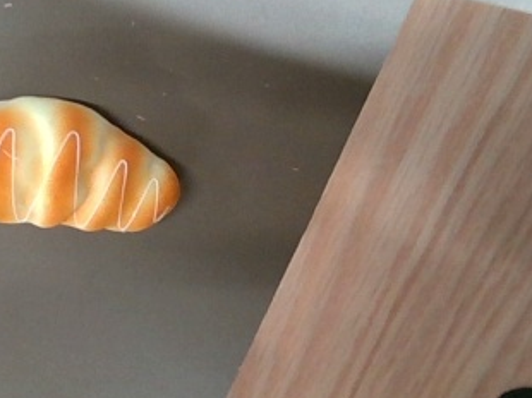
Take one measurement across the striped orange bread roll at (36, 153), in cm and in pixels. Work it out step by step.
Actual span ≈ 5.7 cm
Endpoints: (31, 221), (41, 98)
Span in pixels = √((41 − 31)² + (221 − 98)²) = 123 px
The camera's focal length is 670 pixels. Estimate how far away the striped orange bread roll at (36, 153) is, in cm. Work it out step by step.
Distance = focal length × actual span / span in pixels = 670 × 5.7 / 123 = 31.0 cm
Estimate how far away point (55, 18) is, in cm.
30.7
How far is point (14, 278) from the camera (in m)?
0.365
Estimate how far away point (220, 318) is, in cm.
41.9
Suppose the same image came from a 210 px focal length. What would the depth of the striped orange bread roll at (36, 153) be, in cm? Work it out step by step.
Distance = focal length × actual span / span in pixels = 210 × 5.7 / 123 = 9.7 cm
